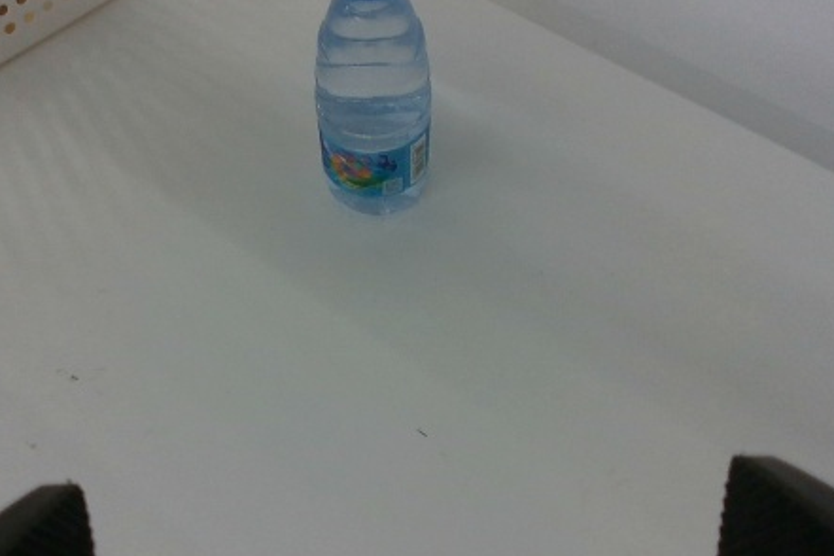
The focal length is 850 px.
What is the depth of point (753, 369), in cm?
48.4
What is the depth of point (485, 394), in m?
0.476
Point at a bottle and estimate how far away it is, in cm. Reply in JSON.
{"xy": [373, 70], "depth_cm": 44.8}
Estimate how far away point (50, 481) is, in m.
0.451
